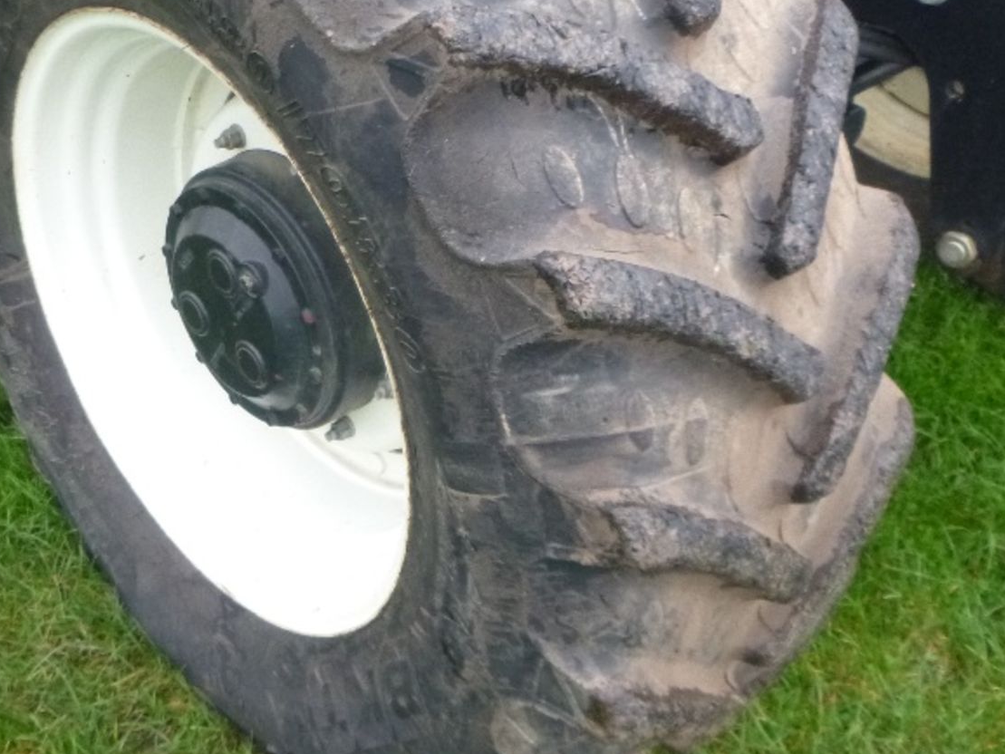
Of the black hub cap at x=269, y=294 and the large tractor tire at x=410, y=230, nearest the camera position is the large tractor tire.
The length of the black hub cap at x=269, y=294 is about 0.3 m.
